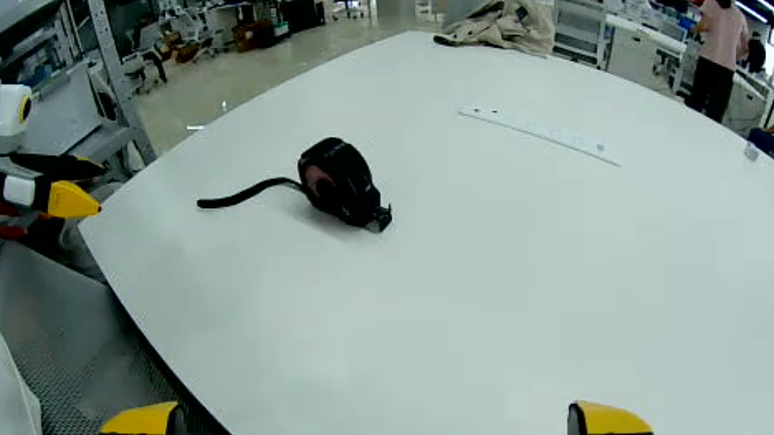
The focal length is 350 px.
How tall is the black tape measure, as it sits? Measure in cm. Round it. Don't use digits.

Eight centimetres.

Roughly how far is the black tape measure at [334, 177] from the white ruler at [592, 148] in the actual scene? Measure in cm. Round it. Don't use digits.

Forty-four centimetres.

